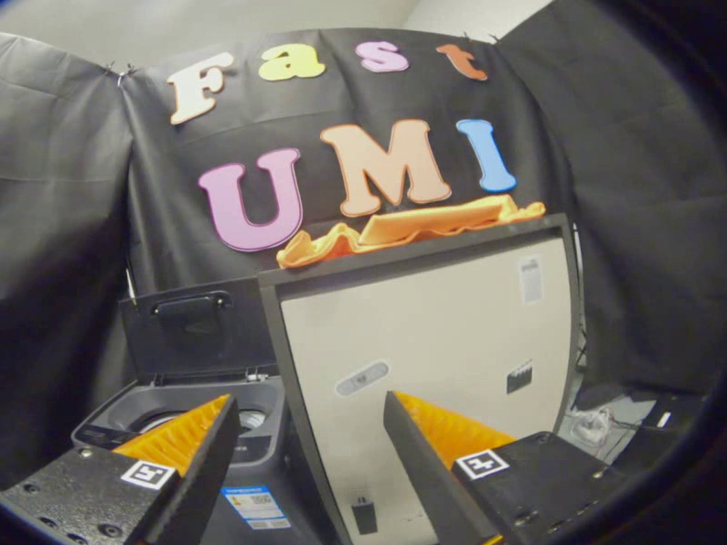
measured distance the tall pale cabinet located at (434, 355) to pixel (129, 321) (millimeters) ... 584
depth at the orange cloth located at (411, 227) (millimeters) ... 277
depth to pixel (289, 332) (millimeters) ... 253
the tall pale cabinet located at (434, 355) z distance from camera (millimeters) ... 281
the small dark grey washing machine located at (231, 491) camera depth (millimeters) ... 246
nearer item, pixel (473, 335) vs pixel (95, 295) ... pixel (473, 335)
